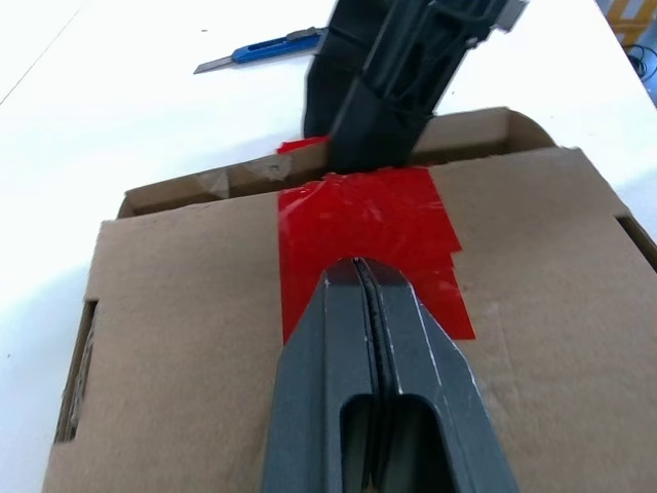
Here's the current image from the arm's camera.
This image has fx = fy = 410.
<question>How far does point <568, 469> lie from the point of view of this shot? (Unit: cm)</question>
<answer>7.7</answer>
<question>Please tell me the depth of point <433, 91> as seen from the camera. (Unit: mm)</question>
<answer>120</answer>
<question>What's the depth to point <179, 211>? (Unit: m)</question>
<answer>0.129</answer>
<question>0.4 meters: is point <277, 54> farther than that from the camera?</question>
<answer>no</answer>
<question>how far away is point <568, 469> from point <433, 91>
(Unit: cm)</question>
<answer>10.0</answer>
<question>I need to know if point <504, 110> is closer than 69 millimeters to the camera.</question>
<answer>no</answer>
